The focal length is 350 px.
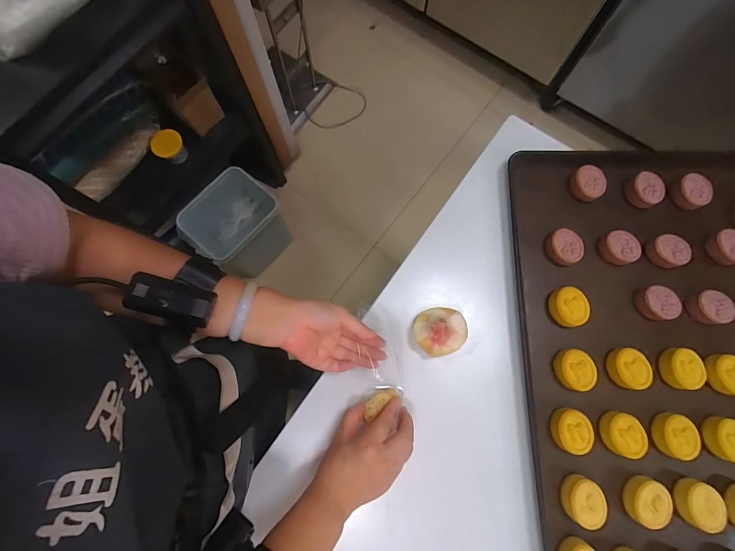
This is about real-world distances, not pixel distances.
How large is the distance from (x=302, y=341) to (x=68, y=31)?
0.733 meters

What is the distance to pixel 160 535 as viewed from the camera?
0.865 ft

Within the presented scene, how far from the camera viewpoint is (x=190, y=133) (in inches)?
41.63

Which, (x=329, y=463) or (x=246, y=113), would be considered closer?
(x=329, y=463)

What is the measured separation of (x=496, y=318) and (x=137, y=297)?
1.396 ft

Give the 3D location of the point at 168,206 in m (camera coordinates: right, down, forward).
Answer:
(-0.680, -0.237, 1.198)

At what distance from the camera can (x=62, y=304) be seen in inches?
8.72

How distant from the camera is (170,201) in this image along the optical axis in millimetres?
1192

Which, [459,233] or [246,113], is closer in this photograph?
[459,233]

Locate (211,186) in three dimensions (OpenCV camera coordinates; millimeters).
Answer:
(-459, -263, 1034)

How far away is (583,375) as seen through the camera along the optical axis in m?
0.448

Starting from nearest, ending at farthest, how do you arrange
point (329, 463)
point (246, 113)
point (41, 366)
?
point (41, 366), point (329, 463), point (246, 113)

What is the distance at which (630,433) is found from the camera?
43.1cm

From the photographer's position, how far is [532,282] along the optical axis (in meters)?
0.506

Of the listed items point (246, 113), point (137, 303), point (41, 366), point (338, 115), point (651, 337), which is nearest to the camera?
point (41, 366)

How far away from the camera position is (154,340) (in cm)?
37.0

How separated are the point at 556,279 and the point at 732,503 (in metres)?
0.340

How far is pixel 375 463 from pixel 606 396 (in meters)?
0.326

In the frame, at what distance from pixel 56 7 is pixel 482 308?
0.891 m

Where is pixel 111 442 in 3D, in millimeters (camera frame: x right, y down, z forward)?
(-153, 100, 209)

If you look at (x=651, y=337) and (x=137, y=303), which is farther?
(x=651, y=337)

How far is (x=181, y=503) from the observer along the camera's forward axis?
0.969ft

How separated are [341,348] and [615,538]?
0.408m
